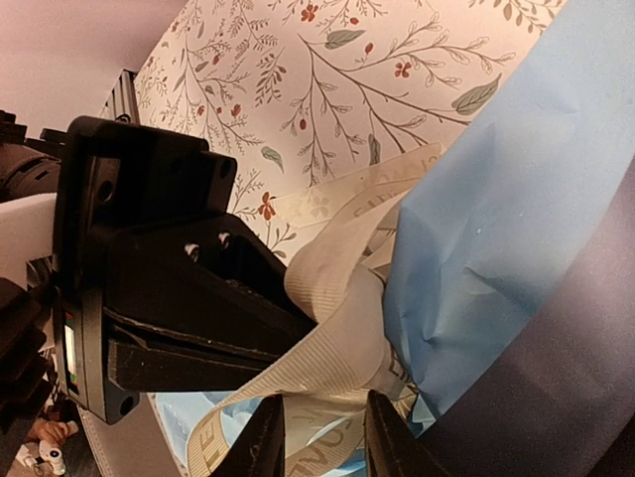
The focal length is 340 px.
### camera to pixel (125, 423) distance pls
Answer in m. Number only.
0.388

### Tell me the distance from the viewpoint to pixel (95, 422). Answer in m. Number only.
0.479

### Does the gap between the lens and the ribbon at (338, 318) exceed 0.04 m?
yes

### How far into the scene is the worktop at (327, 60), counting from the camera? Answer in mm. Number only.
222

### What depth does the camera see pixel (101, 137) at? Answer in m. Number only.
0.076

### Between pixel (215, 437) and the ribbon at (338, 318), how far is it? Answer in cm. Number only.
5.9

